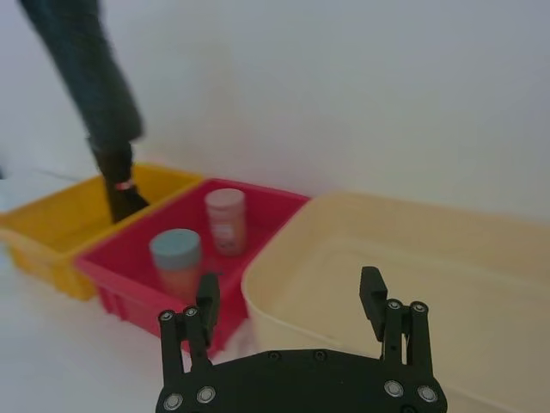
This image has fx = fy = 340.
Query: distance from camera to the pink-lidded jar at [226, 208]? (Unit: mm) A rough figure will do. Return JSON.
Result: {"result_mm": 427}
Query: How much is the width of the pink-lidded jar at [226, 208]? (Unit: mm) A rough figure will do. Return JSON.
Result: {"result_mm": 46}
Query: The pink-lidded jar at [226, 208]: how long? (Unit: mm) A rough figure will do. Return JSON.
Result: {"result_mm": 90}
